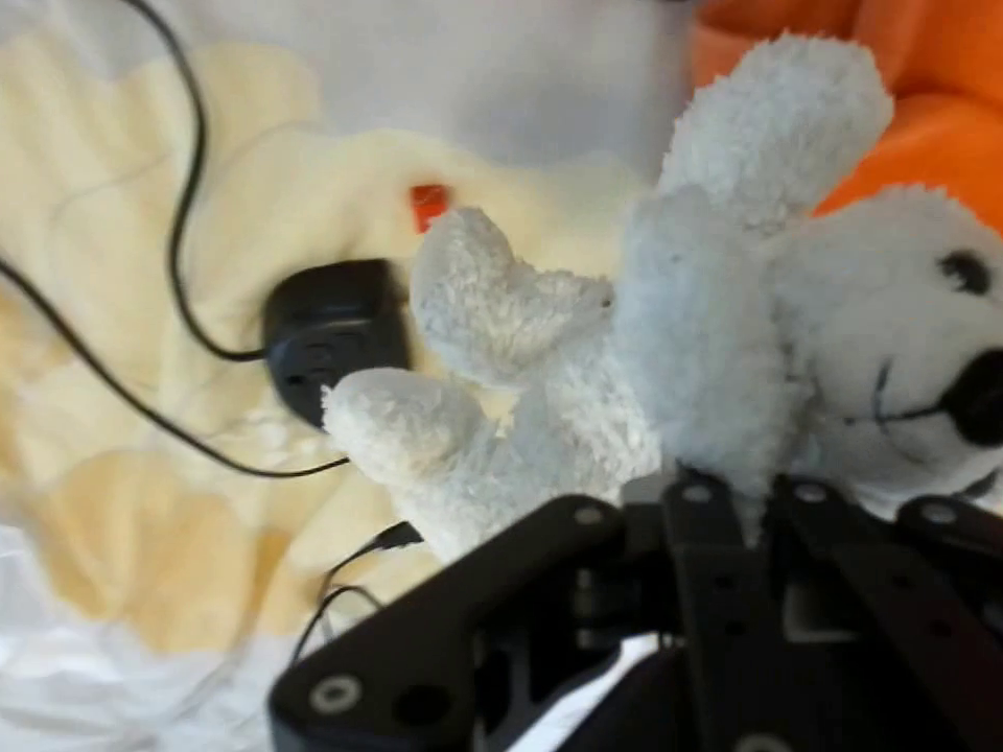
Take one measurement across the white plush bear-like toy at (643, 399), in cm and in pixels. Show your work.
Physical size ≈ 14.7 cm
Endpoints: (413, 524), (975, 220)
Size in the image = √((975 − 413)² + (524 − 220)²) = 639 px
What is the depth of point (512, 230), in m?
0.361
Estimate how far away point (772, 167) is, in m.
0.174
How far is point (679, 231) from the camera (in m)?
0.169
